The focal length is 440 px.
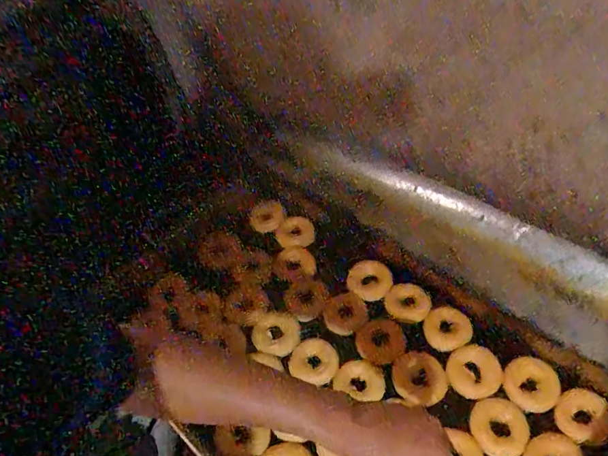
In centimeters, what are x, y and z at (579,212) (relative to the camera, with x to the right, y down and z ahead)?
(44.4, -2.6, 68.0)

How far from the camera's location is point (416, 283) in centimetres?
85.8

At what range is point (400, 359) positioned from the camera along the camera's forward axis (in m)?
0.761

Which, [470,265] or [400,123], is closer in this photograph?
[400,123]

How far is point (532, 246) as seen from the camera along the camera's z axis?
0.743m

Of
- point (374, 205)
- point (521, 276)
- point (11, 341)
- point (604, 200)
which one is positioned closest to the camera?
point (11, 341)

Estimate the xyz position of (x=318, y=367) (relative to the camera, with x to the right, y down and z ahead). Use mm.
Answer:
(28, 247, 782)

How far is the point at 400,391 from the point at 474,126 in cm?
45.1

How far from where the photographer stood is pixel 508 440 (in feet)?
2.209

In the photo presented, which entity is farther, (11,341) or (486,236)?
(486,236)

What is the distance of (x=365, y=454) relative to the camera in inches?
27.38

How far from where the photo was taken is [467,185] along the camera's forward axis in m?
0.757

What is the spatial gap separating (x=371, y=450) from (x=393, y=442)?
38mm

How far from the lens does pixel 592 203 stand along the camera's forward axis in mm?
666

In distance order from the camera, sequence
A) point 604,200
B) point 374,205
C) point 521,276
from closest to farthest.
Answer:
point 604,200 → point 521,276 → point 374,205

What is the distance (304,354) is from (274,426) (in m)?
0.130

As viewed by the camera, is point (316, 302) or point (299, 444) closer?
point (299, 444)

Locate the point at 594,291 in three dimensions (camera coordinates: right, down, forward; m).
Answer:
(0.472, 0.104, 0.686)

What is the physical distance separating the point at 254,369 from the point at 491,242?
485 millimetres

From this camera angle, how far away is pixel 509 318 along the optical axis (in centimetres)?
76.5

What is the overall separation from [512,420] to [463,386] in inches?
3.54

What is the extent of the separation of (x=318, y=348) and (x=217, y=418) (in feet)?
0.669

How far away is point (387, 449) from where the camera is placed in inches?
27.43
